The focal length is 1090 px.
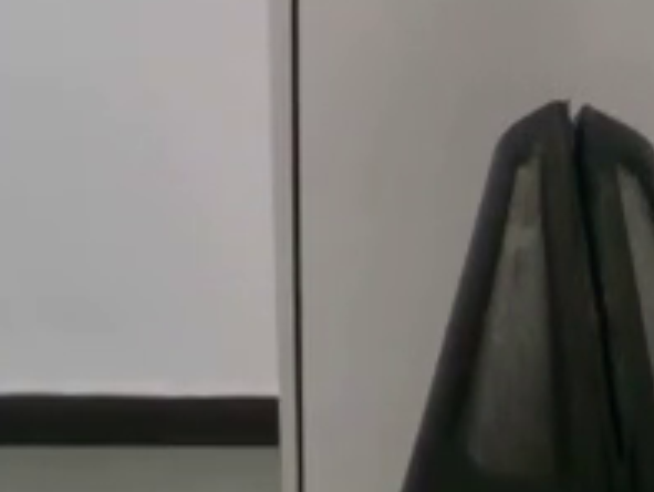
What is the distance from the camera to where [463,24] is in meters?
0.41

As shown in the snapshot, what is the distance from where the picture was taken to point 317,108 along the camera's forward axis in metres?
0.43

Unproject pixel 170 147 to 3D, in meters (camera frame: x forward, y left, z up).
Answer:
(0.782, 0.106, 0.070)

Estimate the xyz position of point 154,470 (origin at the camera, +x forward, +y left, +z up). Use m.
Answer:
(0.971, 0.143, -0.191)

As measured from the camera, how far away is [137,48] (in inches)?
28.72

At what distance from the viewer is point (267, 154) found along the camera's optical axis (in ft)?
2.56

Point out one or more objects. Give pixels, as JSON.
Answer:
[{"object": "cabinet", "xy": [556, 78]}]

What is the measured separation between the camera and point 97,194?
2.667ft

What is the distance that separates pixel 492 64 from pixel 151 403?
23.94 inches

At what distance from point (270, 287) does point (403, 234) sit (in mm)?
397

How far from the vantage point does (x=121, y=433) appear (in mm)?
979

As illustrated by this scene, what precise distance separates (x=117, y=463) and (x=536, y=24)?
2.220 feet

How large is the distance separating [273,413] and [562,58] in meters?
0.60

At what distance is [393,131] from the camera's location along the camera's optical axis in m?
0.44

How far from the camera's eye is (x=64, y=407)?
958 mm
